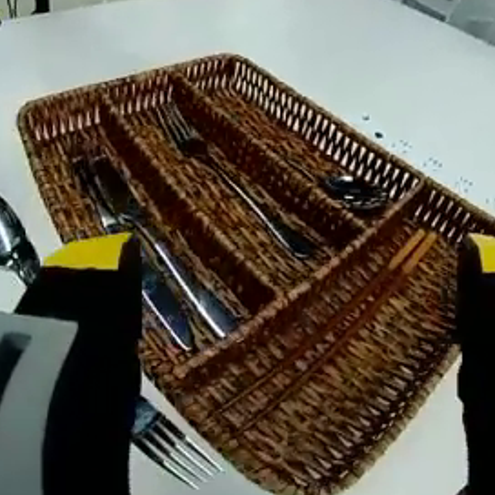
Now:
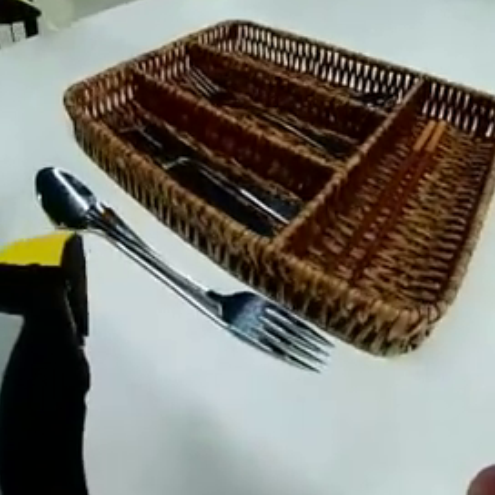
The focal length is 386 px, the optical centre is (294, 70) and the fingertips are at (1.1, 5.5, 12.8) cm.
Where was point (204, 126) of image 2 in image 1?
[157, 185]
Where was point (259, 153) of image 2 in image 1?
[203, 241]
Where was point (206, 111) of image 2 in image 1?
[158, 174]
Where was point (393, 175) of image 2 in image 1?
[355, 294]
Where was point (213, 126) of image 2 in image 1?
[164, 190]
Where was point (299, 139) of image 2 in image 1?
[260, 224]
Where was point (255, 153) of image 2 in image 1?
[199, 239]
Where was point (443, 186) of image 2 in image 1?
[406, 318]
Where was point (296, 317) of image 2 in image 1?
[186, 435]
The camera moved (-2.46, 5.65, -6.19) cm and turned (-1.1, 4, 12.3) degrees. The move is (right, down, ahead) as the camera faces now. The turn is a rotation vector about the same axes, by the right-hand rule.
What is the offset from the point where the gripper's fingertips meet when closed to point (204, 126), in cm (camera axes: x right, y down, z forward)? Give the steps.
Same point in image 1: (157, 185)
Lens distortion: too large to triangulate
Depth ≈ 32.8 cm
Right of the camera ≈ -7.8 cm
Down from the camera ≈ 4.9 cm
Offset = (right, down, depth) − fingertips = (-7.8, 4.9, 32.8) − (1.1, 5.5, 12.8) = (-8.9, -0.6, 20.0) cm
Between the fingers? no
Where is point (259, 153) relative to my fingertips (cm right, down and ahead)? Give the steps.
Same point in image 1: (203, 241)
Lens distortion: too large to triangulate
Depth ≈ 29.7 cm
Right of the camera ≈ -2.7 cm
Down from the camera ≈ 6.6 cm
Offset = (right, down, depth) − fingertips = (-2.7, 6.6, 29.7) − (1.1, 5.5, 12.8) = (-3.8, 1.1, 16.9) cm
Between the fingers? no
